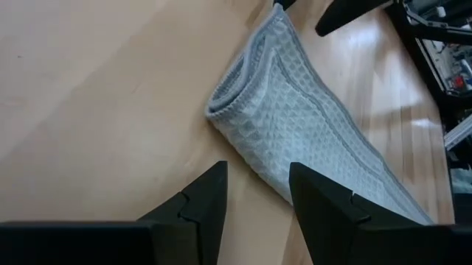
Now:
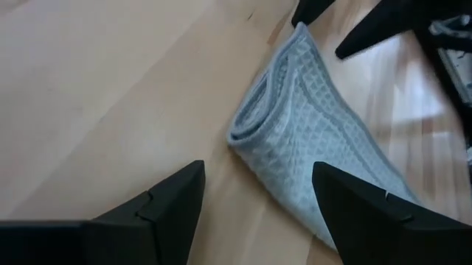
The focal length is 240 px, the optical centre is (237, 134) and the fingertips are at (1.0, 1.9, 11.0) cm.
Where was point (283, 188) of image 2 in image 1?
[262, 160]
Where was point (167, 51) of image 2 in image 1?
[143, 27]
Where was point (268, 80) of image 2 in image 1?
[245, 58]
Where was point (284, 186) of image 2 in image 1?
[263, 158]
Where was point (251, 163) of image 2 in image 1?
[229, 136]
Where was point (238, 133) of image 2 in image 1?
[215, 106]
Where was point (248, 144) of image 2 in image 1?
[225, 115]
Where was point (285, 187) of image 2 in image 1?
[264, 159]
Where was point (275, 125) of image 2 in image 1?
[251, 97]
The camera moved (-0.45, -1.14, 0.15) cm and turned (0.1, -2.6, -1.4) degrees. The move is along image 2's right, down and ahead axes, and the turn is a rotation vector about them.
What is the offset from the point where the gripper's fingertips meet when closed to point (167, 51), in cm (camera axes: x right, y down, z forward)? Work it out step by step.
Match in image 1: (143, 27)
Lens distortion: small
Corrected for the turn = (143, 27) rotated by (-0.1, 2.6, 1.4) degrees = (158, 27)
Parallax in y = 27 - 51 = -24 px
Pixels from centre = 27 - 134 = -107 px
Depth = (focal length × move down - pixels from centre × move ahead) / parallax = (240 × (-1.14) - (-107) × 0.15) / (-24) = (-273.6 - (-16.05)) / (-24) = -257.55 / (-24) = 10.7 cm
Right of the camera = (x - centre x) × depth / focal length = (167 - 237) × 10.7 / 240 = -3.1 cm
Down from the camera = (y - centre y) × depth / focal length = (51 - 134) × 10.7 / 240 = -3.7 cm
Offset = (right, down, depth) - fingertips = (-3.1, -3.7, 10.7) - (1.0, 1.9, 11.0) = (-4.1, -5.6, -0.3) cm
Between the fingers? no
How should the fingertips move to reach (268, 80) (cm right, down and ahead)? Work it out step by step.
Match in image 1: (245, 58)
Lens distortion: small
Corrected for the turn = (245, 58) rotated by (-0.1, 2.6, 1.4) degrees = (258, 59)
Parallax in y = 59 - 80 = -21 px
Pixels from centre = 59 - 134 = -75 px
Depth = (focal length × move down - pixels from centre × move ahead) / parallax = (240 × (-1.14) - (-75) × 0.15) / (-21) = (-273.6 - (-11.25)) / (-21) = -262.35 / (-21) = 12.5 cm
Right of the camera = (x - centre x) × depth / focal length = (268 - 237) × 12.5 / 240 = 1.6 cm
Down from the camera = (y - centre y) × depth / focal length = (80 - 134) × 12.5 / 240 = -2.8 cm
Offset = (right, down, depth) - fingertips = (1.6, -2.8, 12.5) - (1.0, 1.9, 11.0) = (0.6, -4.7, 1.5) cm
Between the fingers? no
